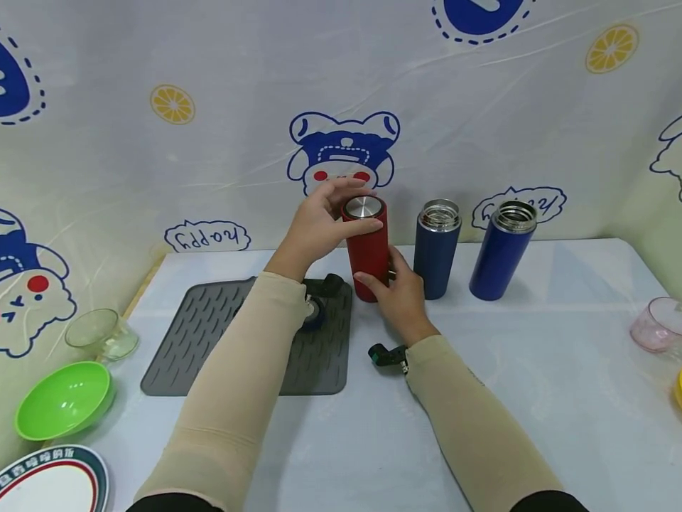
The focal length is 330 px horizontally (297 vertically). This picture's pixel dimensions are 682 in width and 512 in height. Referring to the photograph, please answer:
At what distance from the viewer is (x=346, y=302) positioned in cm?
61.2

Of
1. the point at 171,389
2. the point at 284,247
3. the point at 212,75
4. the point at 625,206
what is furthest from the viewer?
the point at 625,206

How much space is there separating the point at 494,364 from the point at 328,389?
25.9 cm

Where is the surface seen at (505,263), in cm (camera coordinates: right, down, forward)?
(26.3, 1.3, 51.0)

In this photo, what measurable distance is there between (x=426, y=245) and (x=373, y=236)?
0.086m

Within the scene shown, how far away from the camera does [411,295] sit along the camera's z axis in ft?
1.623

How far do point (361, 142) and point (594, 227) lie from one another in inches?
20.12

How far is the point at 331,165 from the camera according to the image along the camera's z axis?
0.582 m

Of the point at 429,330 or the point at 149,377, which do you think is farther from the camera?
the point at 149,377

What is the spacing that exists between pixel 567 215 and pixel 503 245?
0.245 meters

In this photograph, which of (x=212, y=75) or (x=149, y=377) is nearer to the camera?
(x=212, y=75)

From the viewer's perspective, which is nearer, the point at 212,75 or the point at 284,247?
the point at 284,247

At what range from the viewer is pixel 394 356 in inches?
18.92

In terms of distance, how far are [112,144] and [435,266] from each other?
53.9 cm

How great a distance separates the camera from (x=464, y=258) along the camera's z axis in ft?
2.140

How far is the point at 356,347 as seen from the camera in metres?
0.548

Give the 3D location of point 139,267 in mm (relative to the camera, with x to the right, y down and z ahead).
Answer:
(-399, 26, 707)

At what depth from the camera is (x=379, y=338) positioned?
1.844 ft

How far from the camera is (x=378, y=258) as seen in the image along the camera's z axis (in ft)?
1.734

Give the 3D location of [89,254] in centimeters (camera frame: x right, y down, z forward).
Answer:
(-43.7, -0.3, 62.9)

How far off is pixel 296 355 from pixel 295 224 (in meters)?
0.250

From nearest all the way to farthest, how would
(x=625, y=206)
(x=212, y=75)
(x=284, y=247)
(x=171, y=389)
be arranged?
(x=284, y=247) → (x=212, y=75) → (x=171, y=389) → (x=625, y=206)

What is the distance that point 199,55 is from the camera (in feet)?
1.546
